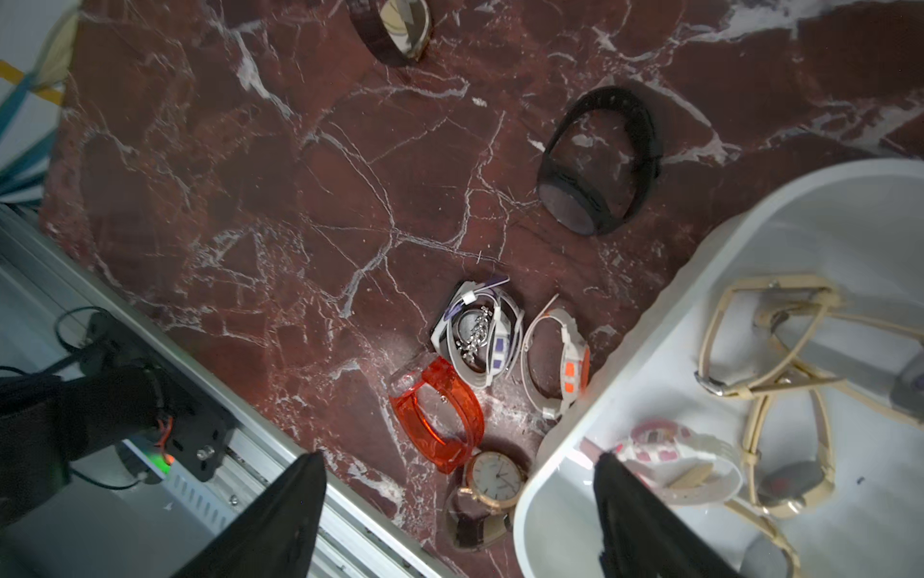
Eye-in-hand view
What left/right and up/down correction puts the watch at <492, 478> dead ahead of the jaws, in centimetres?
Answer: 2.5 to the right and 12.1 down
if the hand moves 3.5cm straight ahead, does it still fall short of the watch at <492, 478>
Answer: Yes
